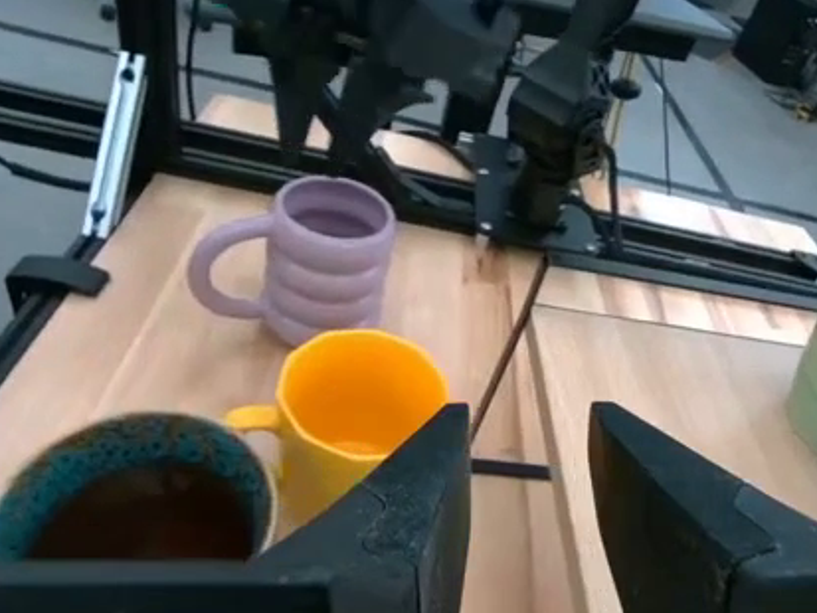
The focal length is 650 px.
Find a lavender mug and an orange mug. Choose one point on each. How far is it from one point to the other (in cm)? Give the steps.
Lavender mug: at (347, 273), depth: about 42.5 cm
Orange mug: at (359, 394), depth: about 37.2 cm
Difference in the image plane: about 7.5 cm
Depth difference = 42.5 - 37.2 = 5.3 cm
Distance = sqrt(difference in the image plane^2 + depth difference^2) = sqrt(7.5^2 + 5.3^2) = 9.2 cm
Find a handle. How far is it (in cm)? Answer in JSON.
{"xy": [236, 232], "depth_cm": 40.9}
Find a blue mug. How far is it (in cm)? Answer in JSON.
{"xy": [149, 489], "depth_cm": 28.7}
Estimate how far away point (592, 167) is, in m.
0.602
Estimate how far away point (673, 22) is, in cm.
97.0
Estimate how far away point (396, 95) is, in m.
0.372
